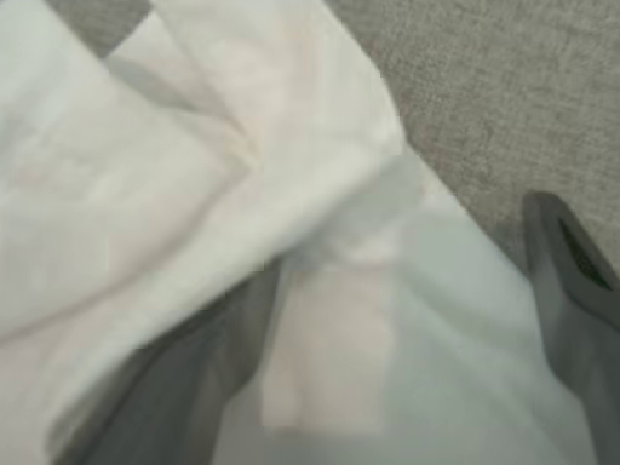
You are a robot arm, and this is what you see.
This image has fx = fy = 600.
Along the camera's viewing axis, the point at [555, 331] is 8 cm out.
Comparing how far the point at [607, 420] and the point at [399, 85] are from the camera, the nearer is the point at [607, 420].
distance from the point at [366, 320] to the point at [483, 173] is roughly 3 cm
